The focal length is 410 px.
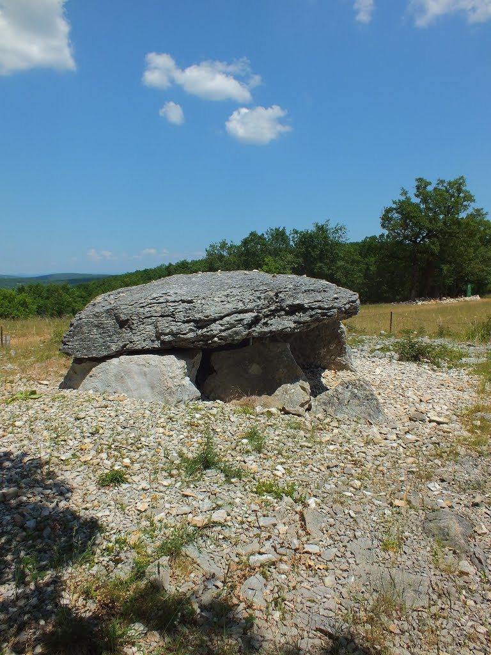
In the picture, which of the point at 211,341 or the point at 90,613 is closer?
the point at 90,613

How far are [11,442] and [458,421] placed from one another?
8.97 metres

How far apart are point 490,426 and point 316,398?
371 centimetres

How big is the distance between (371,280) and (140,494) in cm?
6095

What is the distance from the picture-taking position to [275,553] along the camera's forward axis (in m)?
4.96

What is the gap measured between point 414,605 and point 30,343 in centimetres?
1695

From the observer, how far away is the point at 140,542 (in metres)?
4.96

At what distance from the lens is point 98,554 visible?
4.72 m

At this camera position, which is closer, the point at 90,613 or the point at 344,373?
the point at 90,613

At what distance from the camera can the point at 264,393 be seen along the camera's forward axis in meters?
9.90

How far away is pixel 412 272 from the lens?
46.4m

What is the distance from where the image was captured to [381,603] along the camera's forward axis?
425cm

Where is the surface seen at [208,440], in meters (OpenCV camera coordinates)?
(-0.65, 1.99, 7.24)

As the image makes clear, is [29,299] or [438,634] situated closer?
[438,634]

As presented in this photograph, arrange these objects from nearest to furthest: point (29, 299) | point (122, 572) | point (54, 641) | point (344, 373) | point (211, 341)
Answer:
1. point (54, 641)
2. point (122, 572)
3. point (211, 341)
4. point (344, 373)
5. point (29, 299)

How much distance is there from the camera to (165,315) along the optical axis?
9.21 meters

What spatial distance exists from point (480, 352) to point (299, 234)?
4245cm

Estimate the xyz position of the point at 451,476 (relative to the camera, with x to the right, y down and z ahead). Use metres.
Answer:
(3.40, 2.46, 6.80)

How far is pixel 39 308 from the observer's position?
221 feet

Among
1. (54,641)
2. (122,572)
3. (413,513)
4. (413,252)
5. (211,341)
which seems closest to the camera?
(54,641)

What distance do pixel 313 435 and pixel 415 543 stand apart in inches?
123

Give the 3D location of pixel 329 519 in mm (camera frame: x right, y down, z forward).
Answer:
(1151, 2630, 5621)

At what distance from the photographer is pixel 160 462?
6656 millimetres
